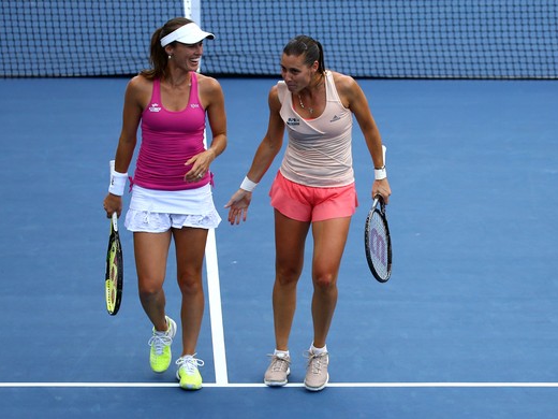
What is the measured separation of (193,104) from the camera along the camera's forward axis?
418 inches

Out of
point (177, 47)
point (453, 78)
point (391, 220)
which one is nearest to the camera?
point (177, 47)

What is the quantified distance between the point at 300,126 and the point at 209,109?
19.9 inches

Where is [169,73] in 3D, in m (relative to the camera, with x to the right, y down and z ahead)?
(-0.56, -0.69, 10.66)

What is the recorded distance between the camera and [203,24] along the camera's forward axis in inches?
1077

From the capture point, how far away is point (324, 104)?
422 inches

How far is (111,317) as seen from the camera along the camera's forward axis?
13.1 meters

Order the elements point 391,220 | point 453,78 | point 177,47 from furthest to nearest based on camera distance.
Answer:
point 453,78, point 391,220, point 177,47

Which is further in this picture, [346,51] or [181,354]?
[346,51]

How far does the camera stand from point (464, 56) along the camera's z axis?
85.4 ft

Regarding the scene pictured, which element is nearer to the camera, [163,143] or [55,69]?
[163,143]

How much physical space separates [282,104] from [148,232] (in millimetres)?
968

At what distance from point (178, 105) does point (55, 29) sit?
17664 millimetres

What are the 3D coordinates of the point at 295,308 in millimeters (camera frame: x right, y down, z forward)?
(98, 585, 12298)

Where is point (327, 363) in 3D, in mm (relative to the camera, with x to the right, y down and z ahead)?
(268, 845, 11456)

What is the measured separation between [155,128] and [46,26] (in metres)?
17.7

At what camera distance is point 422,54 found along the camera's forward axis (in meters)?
26.4

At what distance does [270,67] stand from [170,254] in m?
10.4

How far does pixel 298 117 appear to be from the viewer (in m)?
10.8

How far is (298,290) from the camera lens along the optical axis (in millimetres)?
13861

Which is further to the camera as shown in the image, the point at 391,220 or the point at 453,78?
the point at 453,78

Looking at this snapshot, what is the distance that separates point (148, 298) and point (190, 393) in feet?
2.09

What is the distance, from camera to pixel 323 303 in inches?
434
